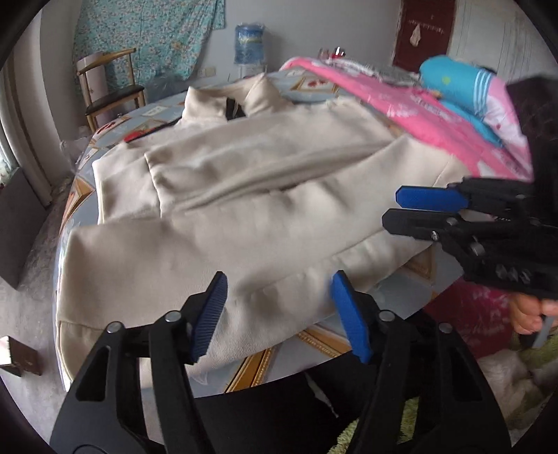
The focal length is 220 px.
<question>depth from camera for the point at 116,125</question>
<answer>~37.2 centimetres</answer>
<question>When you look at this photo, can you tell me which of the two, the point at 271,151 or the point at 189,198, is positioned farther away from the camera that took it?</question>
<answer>the point at 271,151</answer>
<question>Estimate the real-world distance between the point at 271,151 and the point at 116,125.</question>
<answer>~43.8 centimetres</answer>
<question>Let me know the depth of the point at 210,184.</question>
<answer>~21.0 centimetres</answer>
